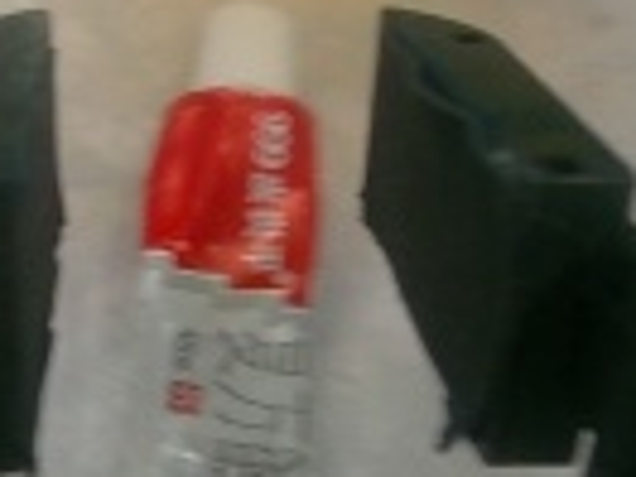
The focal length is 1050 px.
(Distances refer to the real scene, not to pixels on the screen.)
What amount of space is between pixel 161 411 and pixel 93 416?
0.015m

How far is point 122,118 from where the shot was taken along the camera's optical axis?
0.153 metres

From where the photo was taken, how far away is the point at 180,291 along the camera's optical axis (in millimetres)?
125

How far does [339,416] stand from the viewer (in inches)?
5.33

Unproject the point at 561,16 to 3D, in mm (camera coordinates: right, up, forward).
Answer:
(39, 36, 176)

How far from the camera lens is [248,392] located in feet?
0.400

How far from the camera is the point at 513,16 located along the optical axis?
0.175 meters

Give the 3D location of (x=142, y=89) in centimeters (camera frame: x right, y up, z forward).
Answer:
(-2.7, 2.3, 15.6)

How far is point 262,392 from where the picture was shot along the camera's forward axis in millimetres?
122

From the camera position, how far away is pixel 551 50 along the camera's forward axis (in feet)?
0.565

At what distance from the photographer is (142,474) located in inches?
4.58

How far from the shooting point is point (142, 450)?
4.62 inches

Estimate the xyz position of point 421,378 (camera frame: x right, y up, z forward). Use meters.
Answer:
(0.013, -0.018, 0.140)
